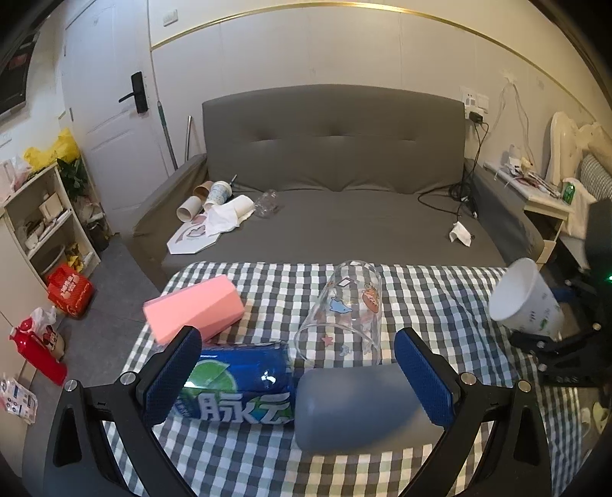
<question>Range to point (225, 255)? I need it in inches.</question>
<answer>26.9</answer>
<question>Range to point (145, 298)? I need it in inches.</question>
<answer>39.3</answer>
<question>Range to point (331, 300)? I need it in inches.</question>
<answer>7.7</answer>
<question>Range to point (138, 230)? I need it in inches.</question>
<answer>25.0</answer>
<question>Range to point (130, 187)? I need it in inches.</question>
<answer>48.7</answer>
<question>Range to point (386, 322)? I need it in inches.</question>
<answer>9.3</answer>
